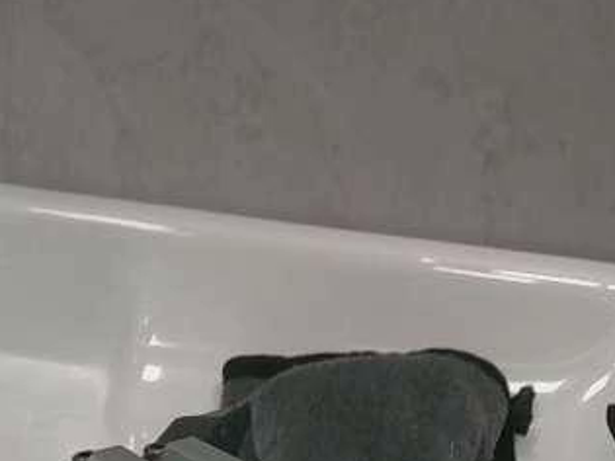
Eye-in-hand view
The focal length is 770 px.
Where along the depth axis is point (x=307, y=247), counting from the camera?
around 31.3 centimeters
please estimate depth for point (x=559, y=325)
around 29.2 centimeters
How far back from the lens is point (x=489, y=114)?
around 30.2 centimeters
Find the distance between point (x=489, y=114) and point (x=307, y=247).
around 9.1 centimeters
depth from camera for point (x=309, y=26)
around 29.9 centimeters
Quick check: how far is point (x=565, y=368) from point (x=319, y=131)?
around 13.6 centimeters
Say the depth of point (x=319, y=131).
around 31.2 centimeters
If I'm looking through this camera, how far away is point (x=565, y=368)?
around 28.4 centimeters
